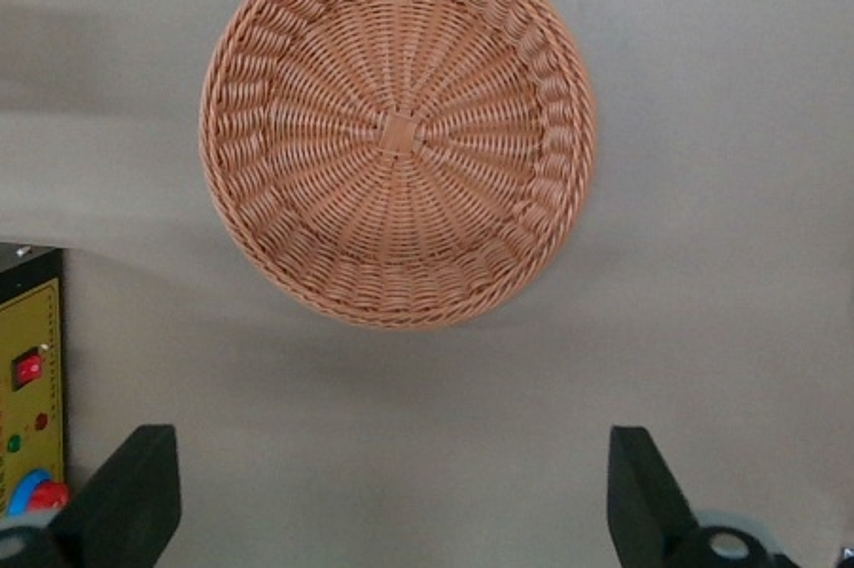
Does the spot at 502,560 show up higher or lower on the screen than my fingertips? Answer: Lower.
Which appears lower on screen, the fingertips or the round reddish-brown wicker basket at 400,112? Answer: The fingertips.
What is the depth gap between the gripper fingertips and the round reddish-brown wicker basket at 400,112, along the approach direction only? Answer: About 428 mm.
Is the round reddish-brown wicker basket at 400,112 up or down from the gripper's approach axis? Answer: Up.
